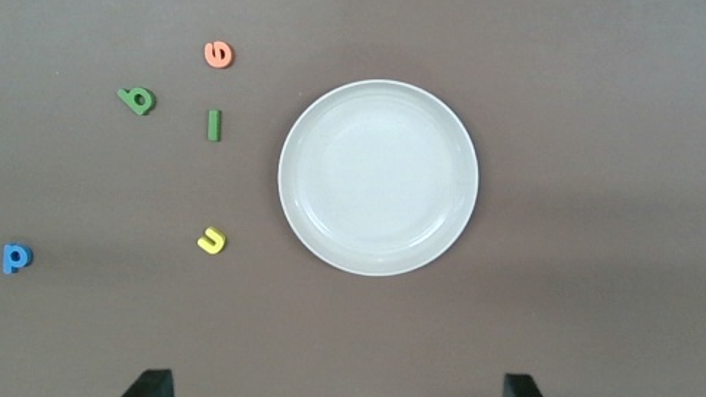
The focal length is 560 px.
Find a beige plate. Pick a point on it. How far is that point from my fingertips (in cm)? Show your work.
Where the fingertips would meet: pixel (343, 386), depth: about 16.4 cm
Beige plate: pixel (377, 178), depth: about 57.6 cm
Ahead = object depth - fingertip depth = 57.6 - 16.4 = 41.2 cm
Right of the fingertips: about 0.8 cm
Down from the fingertips: about -6.4 cm
Total distance = sqrt(ahead^2 + right^2 + down^2) = sqrt(41.2^2 + 0.8^2 + (-6.4)^2) = 41.7 cm
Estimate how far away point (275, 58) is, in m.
0.555
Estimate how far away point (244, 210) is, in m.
0.587
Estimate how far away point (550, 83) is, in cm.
56.1
